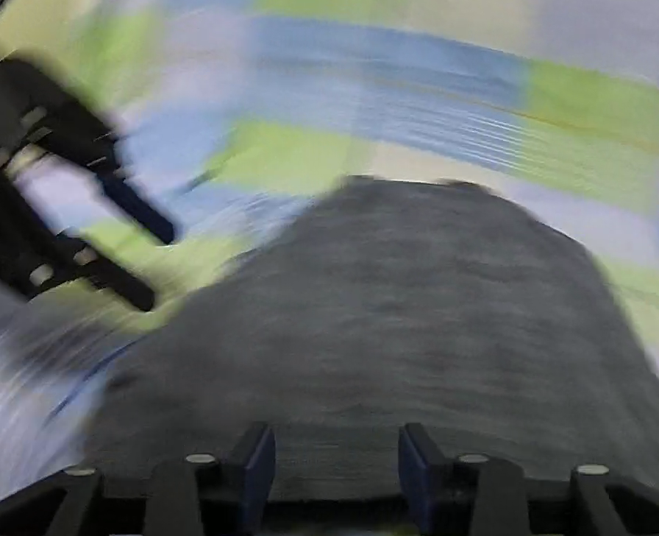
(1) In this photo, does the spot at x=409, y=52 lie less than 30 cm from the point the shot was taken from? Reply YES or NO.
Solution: NO
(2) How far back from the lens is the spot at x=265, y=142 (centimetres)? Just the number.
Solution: 65.0
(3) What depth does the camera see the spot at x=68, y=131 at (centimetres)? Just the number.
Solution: 24.2
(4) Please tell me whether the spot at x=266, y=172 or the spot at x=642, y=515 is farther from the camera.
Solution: spot at x=266, y=172
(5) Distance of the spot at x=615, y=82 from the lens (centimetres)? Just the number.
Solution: 50.4
